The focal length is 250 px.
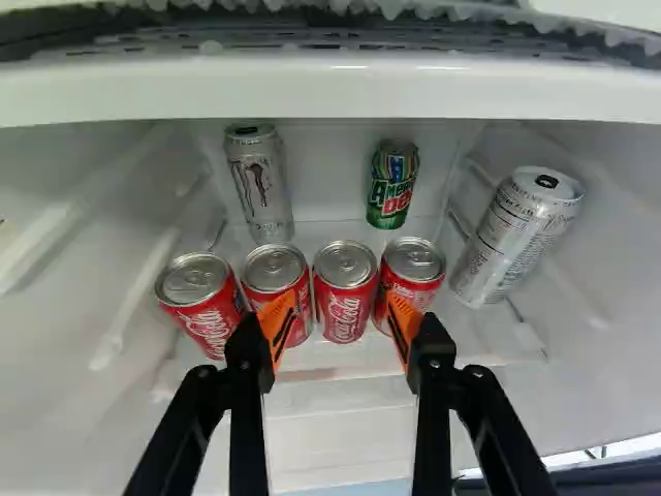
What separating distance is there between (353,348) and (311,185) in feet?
0.807

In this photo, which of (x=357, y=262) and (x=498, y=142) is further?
(x=498, y=142)

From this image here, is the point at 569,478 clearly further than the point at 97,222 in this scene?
Yes

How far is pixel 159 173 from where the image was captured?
0.248 meters

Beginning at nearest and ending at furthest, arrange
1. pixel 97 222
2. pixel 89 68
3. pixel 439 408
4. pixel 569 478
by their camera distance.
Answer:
pixel 89 68 → pixel 439 408 → pixel 97 222 → pixel 569 478

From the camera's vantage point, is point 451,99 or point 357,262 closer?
point 451,99

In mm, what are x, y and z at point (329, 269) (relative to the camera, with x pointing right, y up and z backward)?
(-9, -9, -208)

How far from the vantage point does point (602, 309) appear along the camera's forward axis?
0.202 m

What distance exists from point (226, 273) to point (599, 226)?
30.9cm

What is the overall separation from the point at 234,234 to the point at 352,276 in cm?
27.9

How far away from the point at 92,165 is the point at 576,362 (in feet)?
1.431

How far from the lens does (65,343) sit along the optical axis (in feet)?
0.493

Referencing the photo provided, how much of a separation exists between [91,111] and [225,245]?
324 mm

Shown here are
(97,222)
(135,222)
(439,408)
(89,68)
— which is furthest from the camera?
(135,222)

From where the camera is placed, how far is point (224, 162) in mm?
345

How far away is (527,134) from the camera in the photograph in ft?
0.863

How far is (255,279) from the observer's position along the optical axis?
199 millimetres

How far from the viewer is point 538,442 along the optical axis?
0.278 meters

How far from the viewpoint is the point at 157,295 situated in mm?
183

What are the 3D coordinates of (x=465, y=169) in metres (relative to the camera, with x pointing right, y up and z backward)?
(0.190, 0.135, -0.373)

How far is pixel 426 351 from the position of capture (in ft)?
0.400

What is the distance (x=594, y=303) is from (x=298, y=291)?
25.4cm

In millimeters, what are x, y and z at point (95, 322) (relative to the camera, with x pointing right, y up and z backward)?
(-174, -46, -172)
